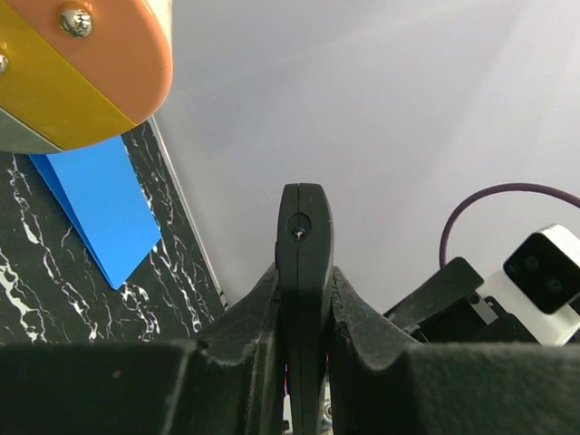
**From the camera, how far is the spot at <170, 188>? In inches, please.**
Maybe 29.9 in.

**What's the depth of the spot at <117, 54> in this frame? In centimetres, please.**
The spot at <117, 54> sits about 31.0 cm away.

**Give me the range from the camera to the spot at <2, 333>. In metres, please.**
0.387 m from the camera.

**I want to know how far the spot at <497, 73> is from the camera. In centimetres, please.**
It's about 67.0 cm away.

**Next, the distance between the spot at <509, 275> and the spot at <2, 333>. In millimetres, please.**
My estimate is 449 mm.

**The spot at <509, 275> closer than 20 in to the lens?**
yes

